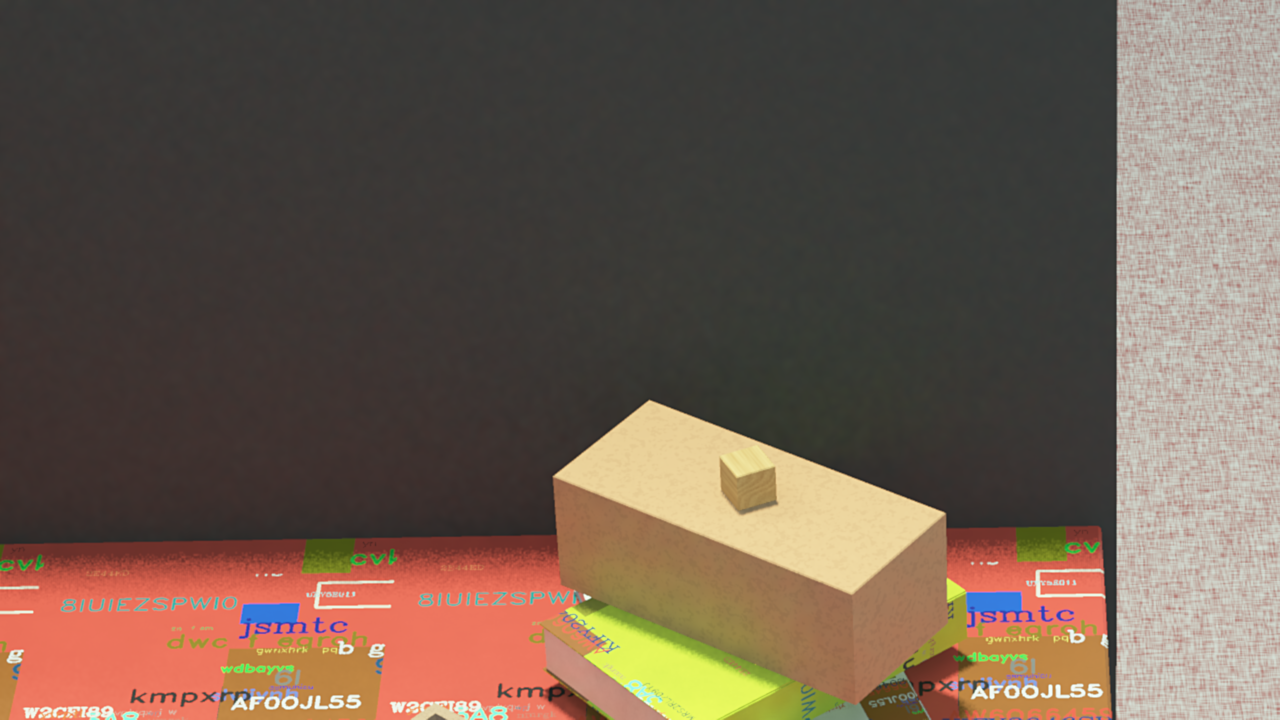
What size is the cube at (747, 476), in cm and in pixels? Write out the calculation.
Physical size ~ 3.4 cm
Edges: (740, 450), (756, 505)
Size in pixels = sqrt((756 - 740)**2 + (505 - 450)**2) = 57 px
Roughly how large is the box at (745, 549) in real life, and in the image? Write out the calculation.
Physical size ~ 25.2 cm
Edges: (554, 476), (943, 625)
Size in pixels = sqrt((943 - 554)**2 + (625 - 476)**2) = 417 px
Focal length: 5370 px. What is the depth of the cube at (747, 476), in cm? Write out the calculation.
Depth = focal length * physical size / size in pixels = 5370 * 3.4 / 57 = 320.3 cm
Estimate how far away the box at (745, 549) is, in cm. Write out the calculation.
Depth = focal length * physical size / size in pixels = 5370 * 25.2 / 417 = 324.5 cm
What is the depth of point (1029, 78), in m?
3.228
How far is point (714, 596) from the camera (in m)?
3.216
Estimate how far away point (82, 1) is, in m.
3.224
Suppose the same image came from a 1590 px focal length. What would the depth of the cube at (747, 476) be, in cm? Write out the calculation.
Depth = focal length * physical size / size in pixels = 1590 * 3.4 / 57 = 94.8 cm
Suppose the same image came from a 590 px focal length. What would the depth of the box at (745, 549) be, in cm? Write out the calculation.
Depth = focal length * physical size / size in pixels = 590 * 25.2 / 417 = 35.7 cm
